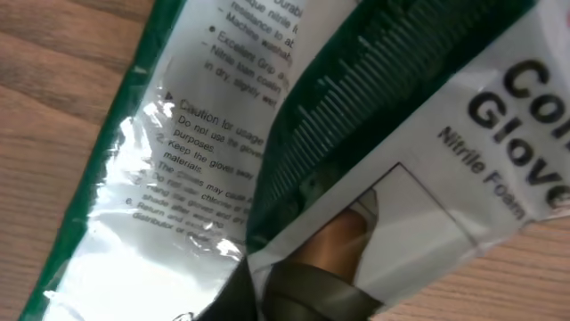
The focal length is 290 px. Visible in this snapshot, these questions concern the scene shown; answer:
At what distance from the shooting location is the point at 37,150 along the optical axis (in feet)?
0.295

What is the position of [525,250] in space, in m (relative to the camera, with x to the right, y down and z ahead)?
(0.083, 0.031, 0.099)

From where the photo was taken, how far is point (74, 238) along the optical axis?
0.099 m

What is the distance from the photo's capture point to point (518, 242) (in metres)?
0.099

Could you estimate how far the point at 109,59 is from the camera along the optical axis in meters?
0.081

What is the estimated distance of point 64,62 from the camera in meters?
0.082

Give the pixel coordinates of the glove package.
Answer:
[178,178]

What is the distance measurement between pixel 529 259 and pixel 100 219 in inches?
5.85

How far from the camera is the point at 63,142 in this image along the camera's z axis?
3.51 inches

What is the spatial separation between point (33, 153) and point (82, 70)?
0.107 ft

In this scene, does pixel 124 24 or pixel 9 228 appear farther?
pixel 9 228

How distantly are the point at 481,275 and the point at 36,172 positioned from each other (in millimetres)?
156

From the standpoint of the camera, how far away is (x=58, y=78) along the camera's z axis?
0.273 ft

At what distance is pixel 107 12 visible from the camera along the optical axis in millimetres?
78

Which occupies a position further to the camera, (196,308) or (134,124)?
(196,308)

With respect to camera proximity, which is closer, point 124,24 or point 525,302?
point 124,24

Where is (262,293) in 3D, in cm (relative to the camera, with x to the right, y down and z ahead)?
(-0.6, 3.1, 6.8)
